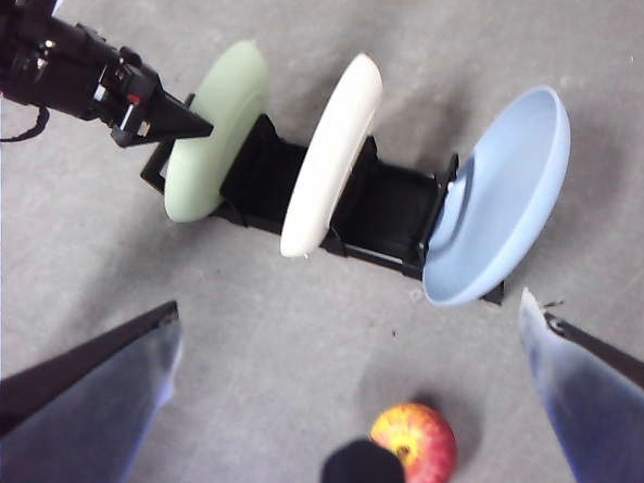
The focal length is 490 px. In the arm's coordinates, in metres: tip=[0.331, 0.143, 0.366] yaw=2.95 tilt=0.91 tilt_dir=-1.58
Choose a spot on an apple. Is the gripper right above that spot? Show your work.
Apple: pixel (415, 440)
Where the gripper would land: (431, 434)
Offset right in the image ≈ -0.013 m
Offset up in the image ≈ -0.003 m
Image right, in the arm's axes = (cos(yaw), sin(yaw)) = (cos(2.95), sin(2.95)) = (-0.982, 0.190)
Image up, in the arm's axes = (-sin(yaw), cos(yaw)) = (-0.190, -0.982)
Move = offset right × image right + offset up × image up = -0.013 × (-0.982, 0.190) + (-0.003) × (-0.190, -0.982) = (0.013, 0.000) m
New position = tip + move = (0.331, 0.143) + (0.013, 0.000) = (0.344, 0.143) m
Distance to move = √(0.013² + 0.000²) = 0.013 m
Lined up (within 0.02 m)? 0.013 < 0.02, so yes
